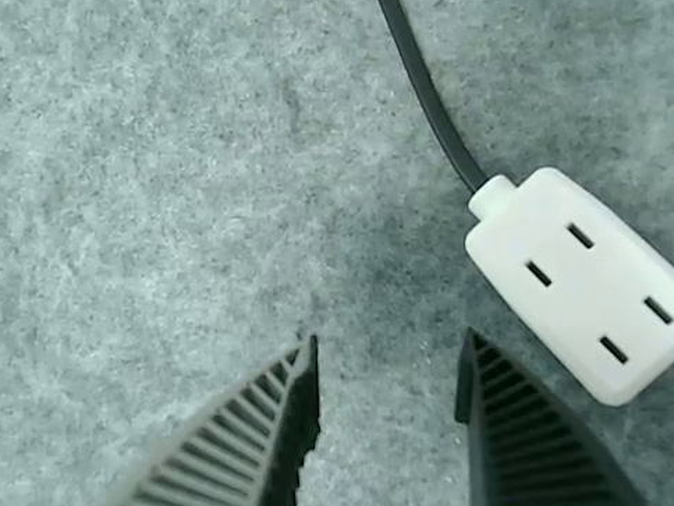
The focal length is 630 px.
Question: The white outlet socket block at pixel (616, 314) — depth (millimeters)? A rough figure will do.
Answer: Approximately 129 millimeters.

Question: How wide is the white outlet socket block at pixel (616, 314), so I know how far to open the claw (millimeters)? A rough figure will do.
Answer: Approximately 29 millimeters.

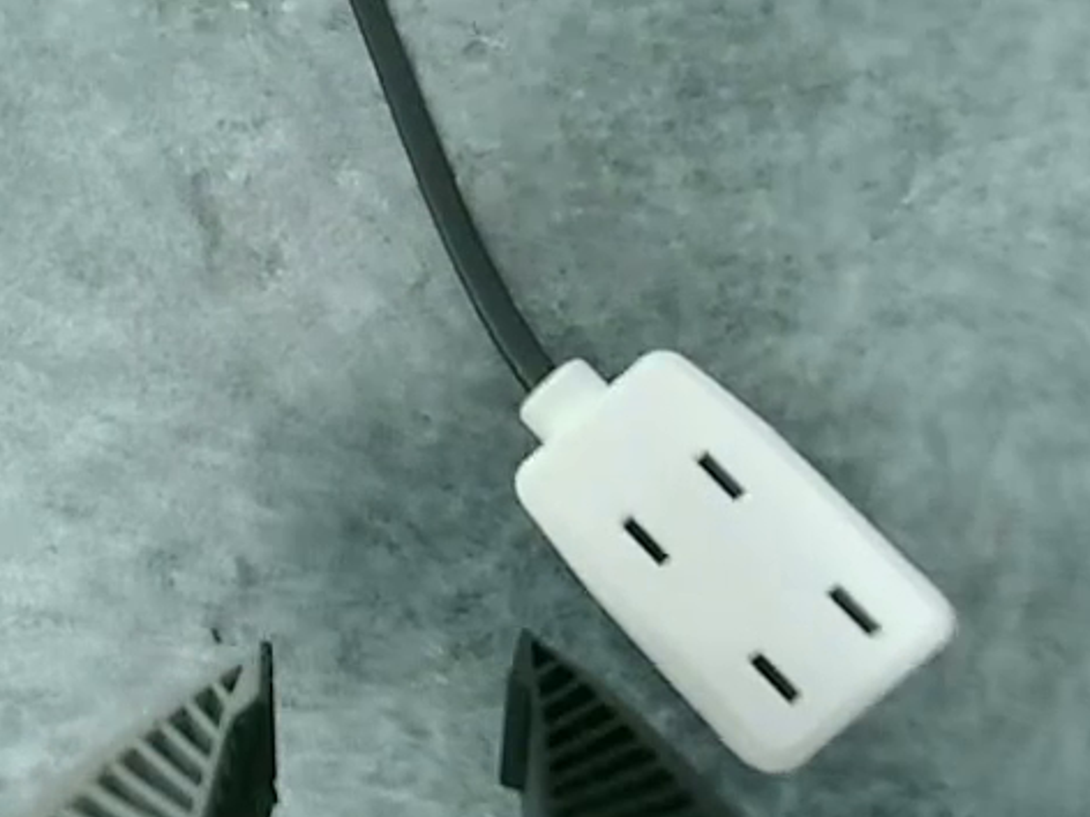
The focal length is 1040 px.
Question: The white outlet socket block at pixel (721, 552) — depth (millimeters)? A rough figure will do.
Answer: Approximately 124 millimeters.

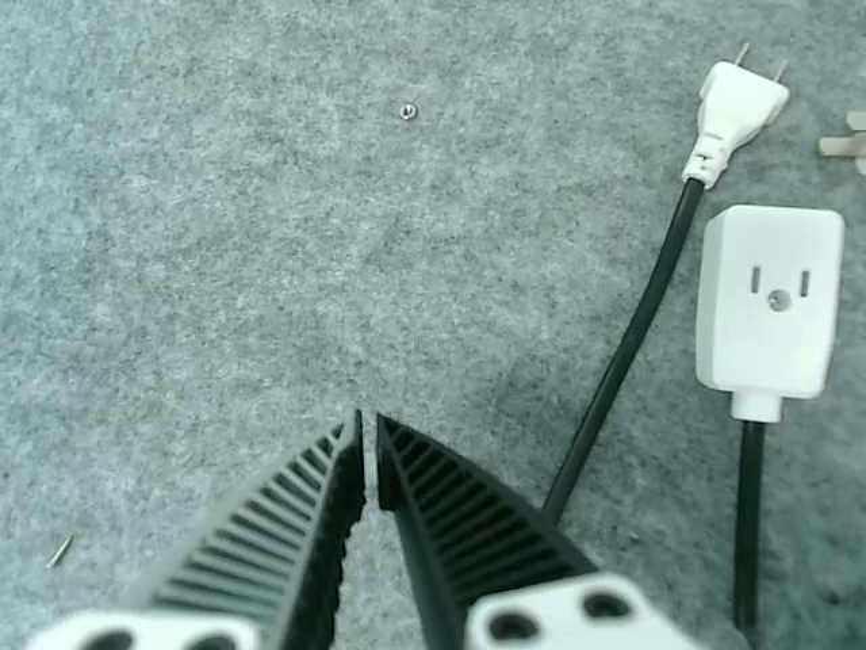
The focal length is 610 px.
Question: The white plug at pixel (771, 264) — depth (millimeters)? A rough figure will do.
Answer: Approximately 158 millimeters.

